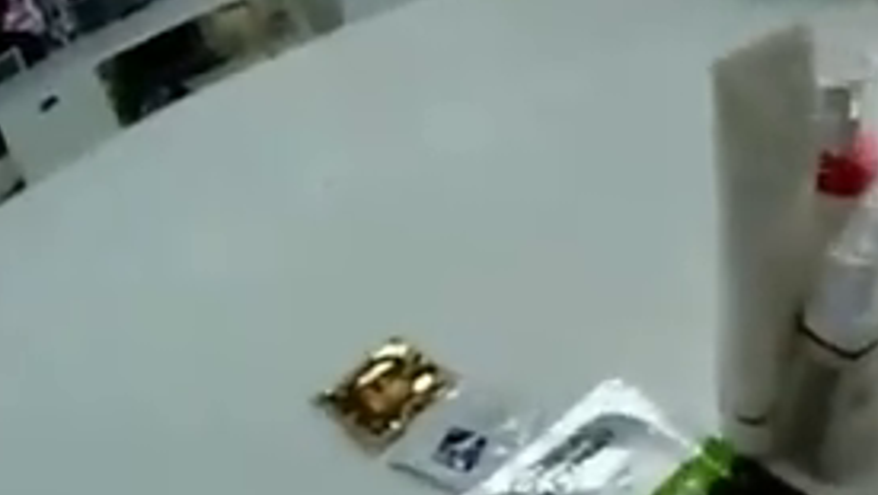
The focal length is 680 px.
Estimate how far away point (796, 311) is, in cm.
23.5
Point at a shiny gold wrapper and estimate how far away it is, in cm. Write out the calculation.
Location: (394, 381)
Opposite edges: (346, 427), (423, 354)
Size in pixels = sqrt((423 - 346)^2 + (427 - 354)^2) = 106 px
True size: about 6.1 cm
Depth = focal length * true size / size in pixels = 680 * 6.1 / 106 = 39.1 cm
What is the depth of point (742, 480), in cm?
28.1
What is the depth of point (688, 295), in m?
0.39
